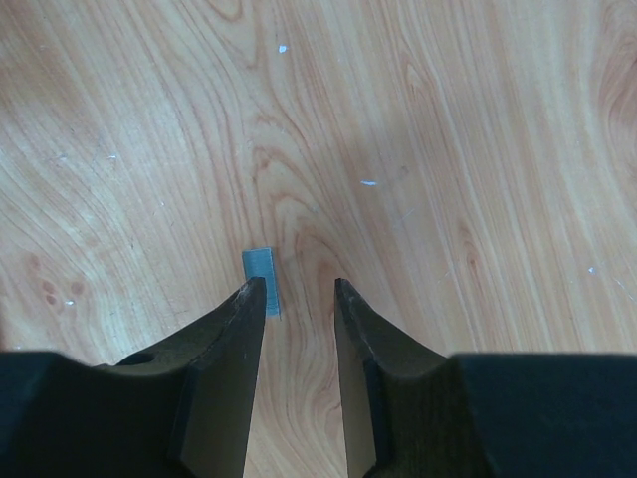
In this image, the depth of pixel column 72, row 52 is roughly 0.141 m.
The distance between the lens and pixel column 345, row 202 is 0.168 m.
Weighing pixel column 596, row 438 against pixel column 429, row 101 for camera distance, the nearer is pixel column 596, row 438.
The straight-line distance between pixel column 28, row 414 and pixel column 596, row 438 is 0.045 m.
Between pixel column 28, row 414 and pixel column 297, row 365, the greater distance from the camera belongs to pixel column 297, row 365.
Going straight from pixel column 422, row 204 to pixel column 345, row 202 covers 0.035 m.
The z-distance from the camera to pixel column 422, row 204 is 0.174 m.
